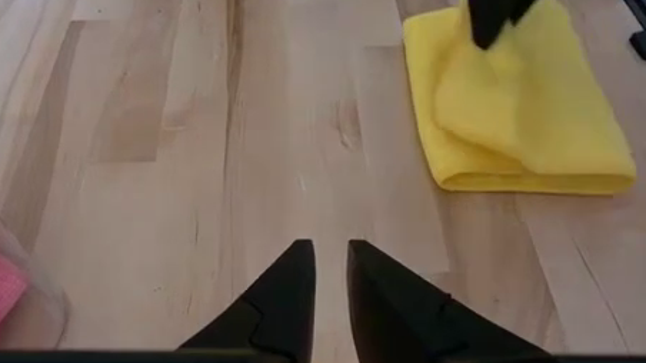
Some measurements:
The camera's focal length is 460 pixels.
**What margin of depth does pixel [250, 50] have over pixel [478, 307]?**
Looks like 10.7 centimeters.

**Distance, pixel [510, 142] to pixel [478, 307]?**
Straight line: 9.8 centimeters.

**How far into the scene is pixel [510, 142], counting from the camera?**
Pixel [510, 142] sits about 27.7 centimeters away.

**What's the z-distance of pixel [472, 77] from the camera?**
29.0 centimeters.

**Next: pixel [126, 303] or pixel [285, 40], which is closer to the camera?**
Pixel [126, 303] is in front.

